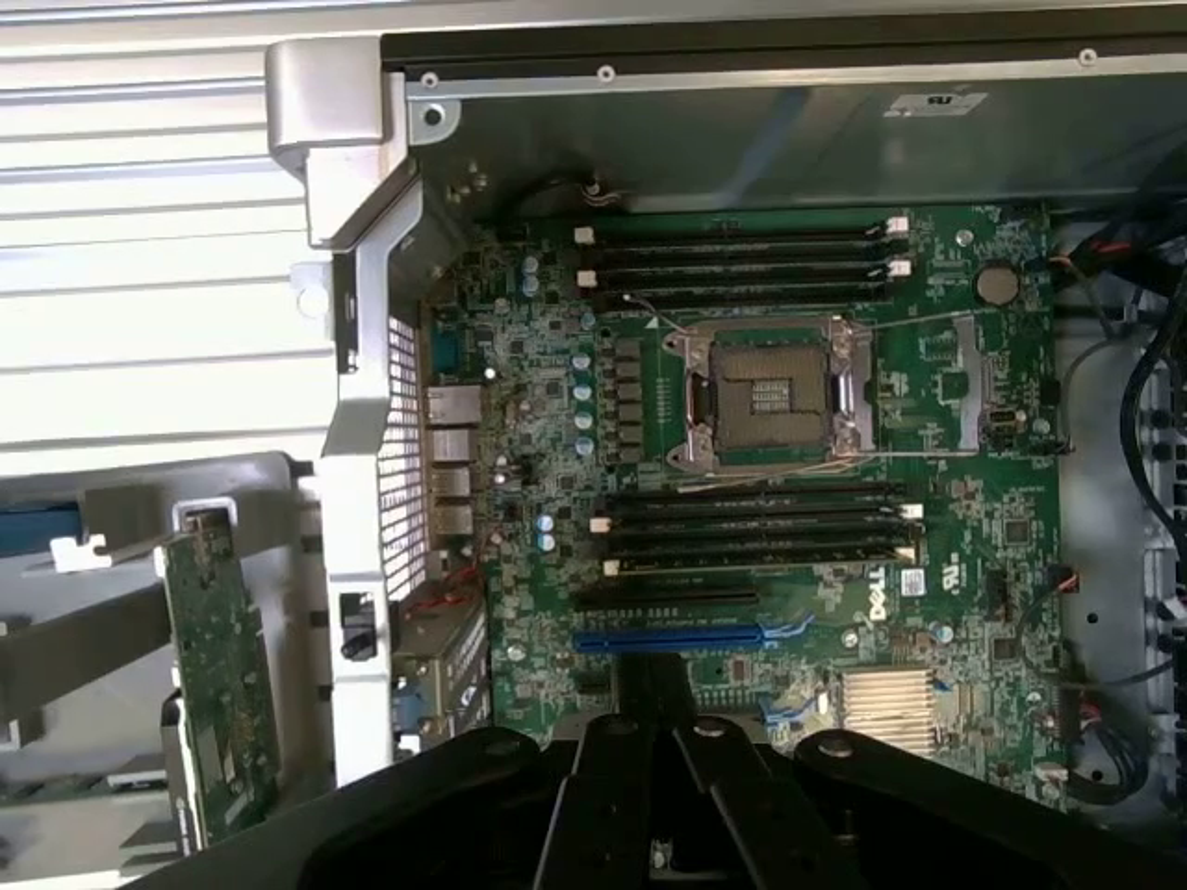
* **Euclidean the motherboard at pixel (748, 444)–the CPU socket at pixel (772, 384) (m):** 0.031
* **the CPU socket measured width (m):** 0.084
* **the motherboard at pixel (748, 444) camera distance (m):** 0.353
